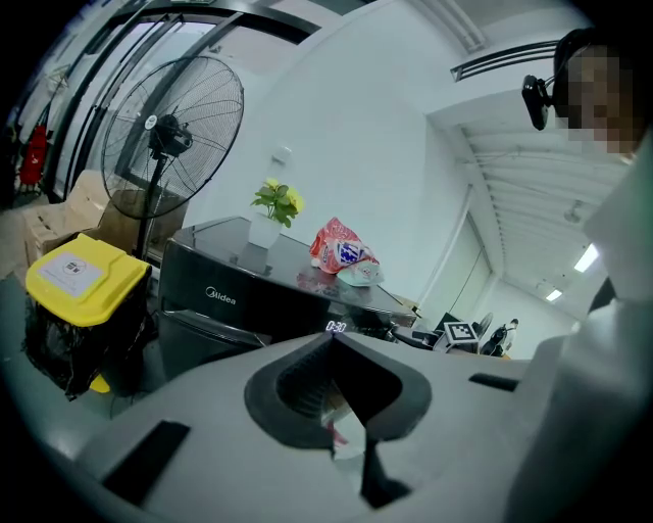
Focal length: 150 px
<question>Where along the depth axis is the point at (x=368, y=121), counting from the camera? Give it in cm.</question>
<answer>87.2 cm</answer>
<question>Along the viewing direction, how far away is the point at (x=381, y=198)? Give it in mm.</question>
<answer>1100 mm</answer>
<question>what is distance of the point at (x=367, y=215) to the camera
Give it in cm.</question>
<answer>110.6 cm</answer>
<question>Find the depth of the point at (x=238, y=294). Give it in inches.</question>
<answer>7.9 in</answer>
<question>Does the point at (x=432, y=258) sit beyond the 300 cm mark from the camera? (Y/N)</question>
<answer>N</answer>
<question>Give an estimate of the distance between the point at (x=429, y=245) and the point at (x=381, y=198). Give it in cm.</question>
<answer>83.7 cm</answer>
